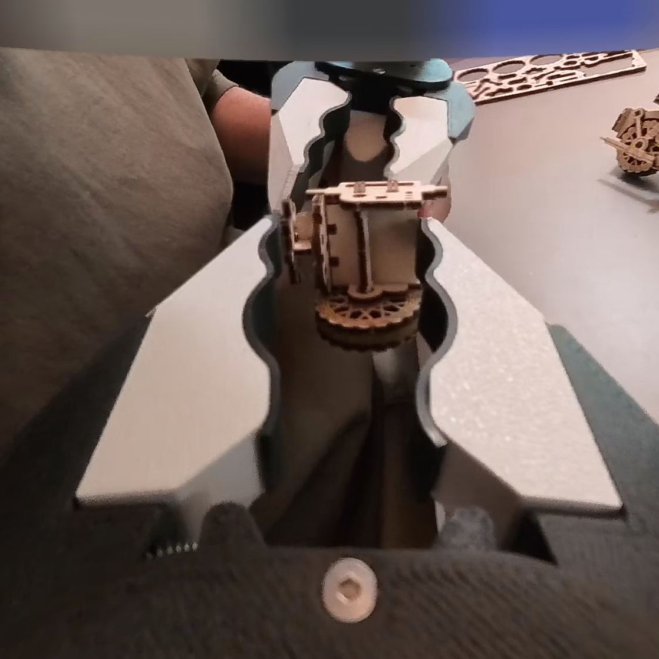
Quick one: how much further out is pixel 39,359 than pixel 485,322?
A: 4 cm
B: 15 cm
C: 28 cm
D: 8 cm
A

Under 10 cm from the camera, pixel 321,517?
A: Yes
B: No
B

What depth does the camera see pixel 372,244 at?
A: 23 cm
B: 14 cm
B

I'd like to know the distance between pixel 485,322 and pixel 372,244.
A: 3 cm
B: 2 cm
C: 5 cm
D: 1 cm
C

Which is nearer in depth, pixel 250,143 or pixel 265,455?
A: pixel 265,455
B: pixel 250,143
A

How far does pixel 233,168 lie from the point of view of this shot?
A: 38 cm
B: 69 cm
A

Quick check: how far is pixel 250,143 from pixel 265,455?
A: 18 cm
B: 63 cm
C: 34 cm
C

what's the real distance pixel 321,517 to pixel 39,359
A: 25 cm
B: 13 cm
B

